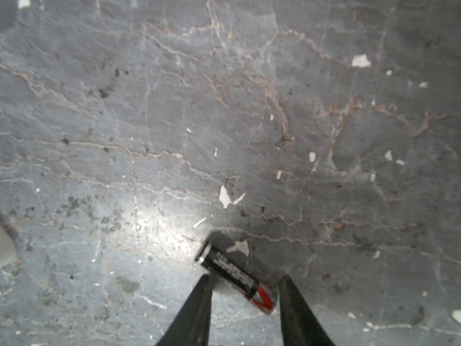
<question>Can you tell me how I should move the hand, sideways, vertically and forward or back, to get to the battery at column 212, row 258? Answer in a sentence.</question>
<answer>0.6 inches to the left, 0.5 inches up and 0.2 inches forward to get there.</answer>
